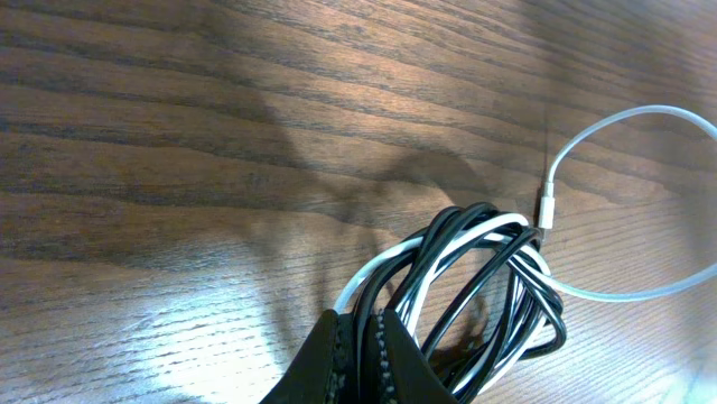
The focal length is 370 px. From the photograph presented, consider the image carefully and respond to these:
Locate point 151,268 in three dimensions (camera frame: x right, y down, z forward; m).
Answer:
(-0.062, 0.020, 0.106)

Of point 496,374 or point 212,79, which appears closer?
point 212,79

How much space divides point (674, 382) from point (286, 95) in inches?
17.45

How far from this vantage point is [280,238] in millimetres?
126

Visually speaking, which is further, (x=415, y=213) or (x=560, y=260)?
(x=560, y=260)

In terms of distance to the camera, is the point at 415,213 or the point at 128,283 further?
the point at 415,213

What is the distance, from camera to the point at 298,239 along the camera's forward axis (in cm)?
12.9

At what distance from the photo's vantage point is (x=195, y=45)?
0.106 metres

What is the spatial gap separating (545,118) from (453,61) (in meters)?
0.072

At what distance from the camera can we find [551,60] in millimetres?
194

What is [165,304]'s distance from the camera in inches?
4.30

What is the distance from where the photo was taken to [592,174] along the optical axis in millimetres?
227

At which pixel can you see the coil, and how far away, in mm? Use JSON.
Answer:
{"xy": [482, 279], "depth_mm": 139}

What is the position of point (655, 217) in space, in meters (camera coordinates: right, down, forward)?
(0.232, 0.012, 0.284)

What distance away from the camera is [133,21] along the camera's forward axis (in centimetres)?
9.8

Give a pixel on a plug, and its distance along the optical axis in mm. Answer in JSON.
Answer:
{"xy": [547, 208], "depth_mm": 198}

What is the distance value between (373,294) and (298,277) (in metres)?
0.033

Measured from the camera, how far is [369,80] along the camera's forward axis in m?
0.137

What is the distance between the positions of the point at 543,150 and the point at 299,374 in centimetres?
18.5
